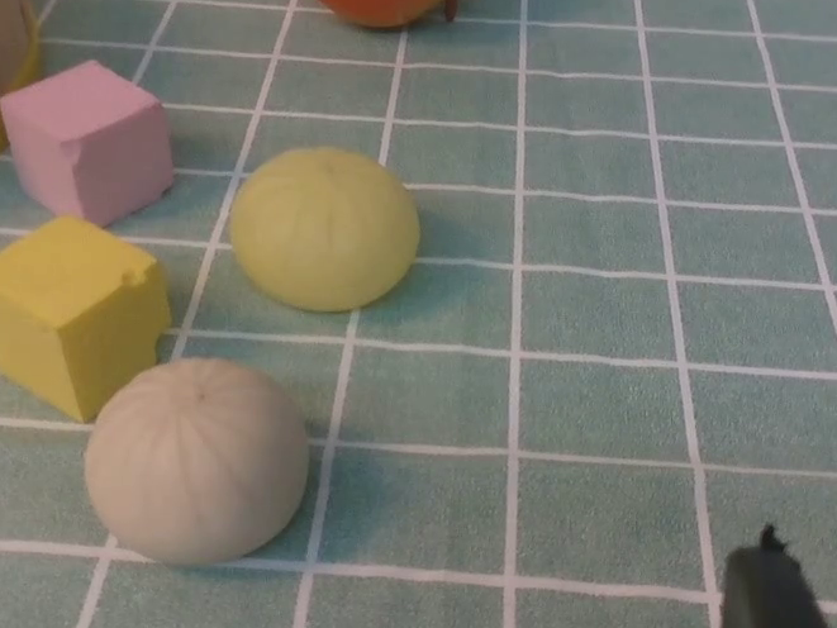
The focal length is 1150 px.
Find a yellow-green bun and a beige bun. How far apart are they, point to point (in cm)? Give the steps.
Yellow-green bun: pixel (323, 229), depth ~ 32.5 cm
Beige bun: pixel (196, 461), depth ~ 25.7 cm
Difference across the image ~ 6.3 cm
Depth difference = 32.5 - 25.7 = 6.8 cm
Total distance = sqrt(difference across the image**2 + depth difference**2) = sqrt(6.3**2 + 6.8**2) = 9.3 cm
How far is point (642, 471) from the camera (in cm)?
30.3
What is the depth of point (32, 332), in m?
0.30
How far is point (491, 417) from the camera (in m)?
0.32
